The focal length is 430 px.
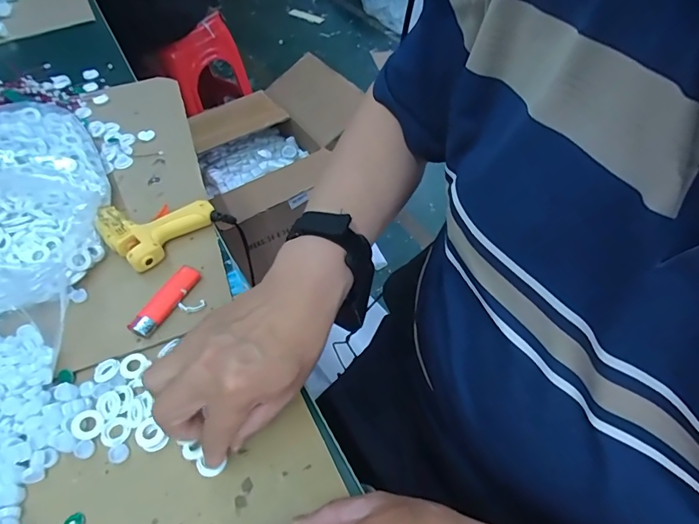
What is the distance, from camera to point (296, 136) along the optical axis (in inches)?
46.13

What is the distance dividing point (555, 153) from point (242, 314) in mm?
230

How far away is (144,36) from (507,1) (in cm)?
133.7

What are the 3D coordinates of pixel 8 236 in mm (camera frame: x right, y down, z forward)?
(-376, -28, 475)

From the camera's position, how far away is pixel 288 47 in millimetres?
2366

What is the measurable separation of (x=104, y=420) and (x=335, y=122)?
942 millimetres

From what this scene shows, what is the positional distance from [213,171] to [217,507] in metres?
0.99

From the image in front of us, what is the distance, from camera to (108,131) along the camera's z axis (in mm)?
608

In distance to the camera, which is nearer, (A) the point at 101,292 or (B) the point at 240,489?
(B) the point at 240,489

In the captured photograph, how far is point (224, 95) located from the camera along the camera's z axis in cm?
198.9

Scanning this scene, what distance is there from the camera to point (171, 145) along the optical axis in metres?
0.60

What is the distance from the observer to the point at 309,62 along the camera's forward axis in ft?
4.11

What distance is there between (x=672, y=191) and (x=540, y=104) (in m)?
0.09

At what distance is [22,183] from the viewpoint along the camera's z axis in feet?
1.62

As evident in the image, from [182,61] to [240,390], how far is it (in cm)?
139.7

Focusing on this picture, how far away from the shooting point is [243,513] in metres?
0.32

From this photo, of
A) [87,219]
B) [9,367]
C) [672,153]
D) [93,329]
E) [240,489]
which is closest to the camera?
[672,153]

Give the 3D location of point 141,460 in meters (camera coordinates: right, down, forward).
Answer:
(-0.165, 0.158, 0.342)

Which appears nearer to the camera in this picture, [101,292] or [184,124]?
[101,292]

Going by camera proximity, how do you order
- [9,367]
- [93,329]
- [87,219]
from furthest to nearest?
1. [87,219]
2. [93,329]
3. [9,367]

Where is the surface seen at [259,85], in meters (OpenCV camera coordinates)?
(-0.464, -0.912, 2.228)

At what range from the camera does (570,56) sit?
8.80 inches

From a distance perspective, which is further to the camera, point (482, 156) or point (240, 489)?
point (240, 489)
